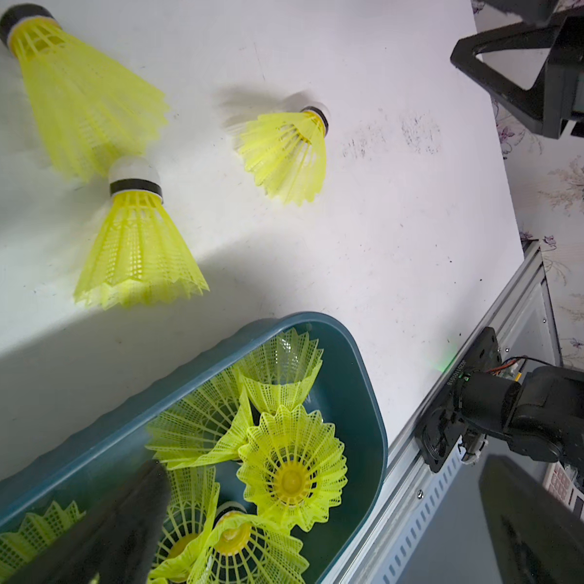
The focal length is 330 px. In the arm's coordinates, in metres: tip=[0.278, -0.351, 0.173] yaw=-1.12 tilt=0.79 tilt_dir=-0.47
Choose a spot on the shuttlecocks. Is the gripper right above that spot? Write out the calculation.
Shuttlecocks: pixel (141, 247)
Going straight down, the gripper lands at: (182, 364)
Error right in the picture ≈ -0.029 m
Error up in the picture ≈ 0.069 m
Picture right, in the arm's axes = (cos(yaw), sin(yaw)) = (cos(-1.12), sin(-1.12)) = (0.436, -0.900)
Picture up, in the arm's axes = (-sin(yaw), cos(yaw)) = (0.900, 0.436)
Move = error right * picture right + error up * picture up = -0.029 * (0.436, -0.900) + 0.069 * (0.900, 0.436) = (0.049, 0.056) m
Goal = tip + move = (0.278, -0.351) + (0.049, 0.056) = (0.327, -0.295) m
Distance to move = sqrt(0.049^2 + 0.056^2) = 0.074 m
Lined up (within 0.02 m)? 0.074 >= 0.02, so no
